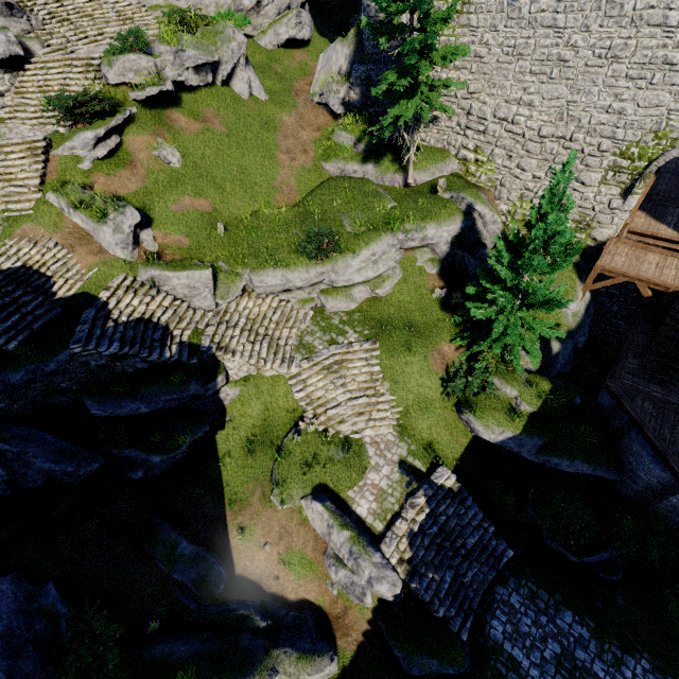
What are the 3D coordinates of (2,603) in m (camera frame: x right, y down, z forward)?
(-9.07, 7.10, 9.14)

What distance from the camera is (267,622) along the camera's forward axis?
38.0 feet

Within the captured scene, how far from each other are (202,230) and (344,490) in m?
13.2

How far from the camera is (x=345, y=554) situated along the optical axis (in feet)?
37.3

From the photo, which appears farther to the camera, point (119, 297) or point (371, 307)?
point (371, 307)

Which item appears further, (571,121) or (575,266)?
(575,266)

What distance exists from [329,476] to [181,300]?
9.68 metres

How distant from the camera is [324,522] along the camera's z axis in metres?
11.9

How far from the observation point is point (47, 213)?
13672 millimetres

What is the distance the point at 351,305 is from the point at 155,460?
10526 mm

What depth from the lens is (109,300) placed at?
13.5 meters

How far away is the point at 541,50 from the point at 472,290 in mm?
10273

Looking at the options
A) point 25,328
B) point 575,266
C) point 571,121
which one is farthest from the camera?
point 575,266

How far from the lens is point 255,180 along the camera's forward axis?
1797cm

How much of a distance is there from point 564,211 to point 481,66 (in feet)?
33.0

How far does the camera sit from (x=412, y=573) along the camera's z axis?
11.7 m

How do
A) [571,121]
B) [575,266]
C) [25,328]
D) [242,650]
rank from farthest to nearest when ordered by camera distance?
[575,266] → [571,121] → [25,328] → [242,650]

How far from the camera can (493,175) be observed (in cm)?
1739

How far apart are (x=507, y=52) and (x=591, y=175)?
6510 mm

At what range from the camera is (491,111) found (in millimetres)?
16078

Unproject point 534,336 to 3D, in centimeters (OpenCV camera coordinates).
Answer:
(882, -12, 1538)

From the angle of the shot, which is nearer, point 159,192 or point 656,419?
point 656,419

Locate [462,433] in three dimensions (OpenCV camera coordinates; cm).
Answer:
(533, 409, 1477)
